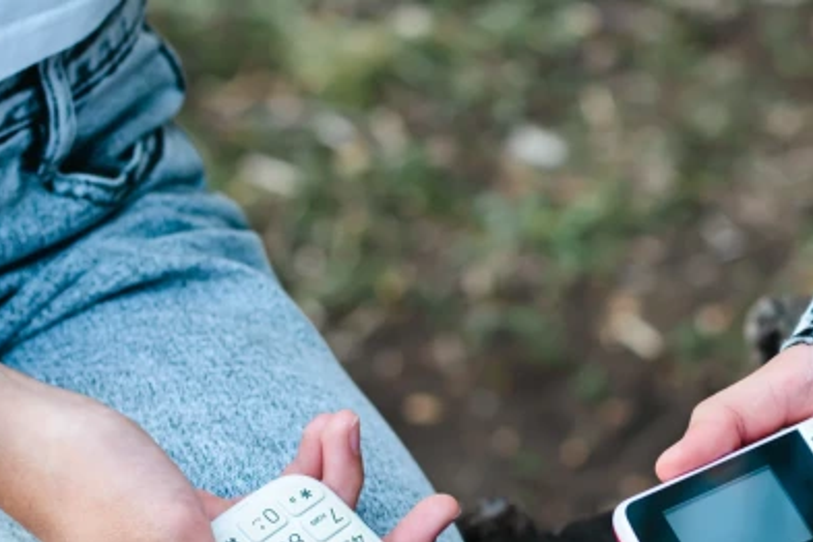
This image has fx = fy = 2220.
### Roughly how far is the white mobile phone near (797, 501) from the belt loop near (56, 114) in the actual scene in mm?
268 millimetres

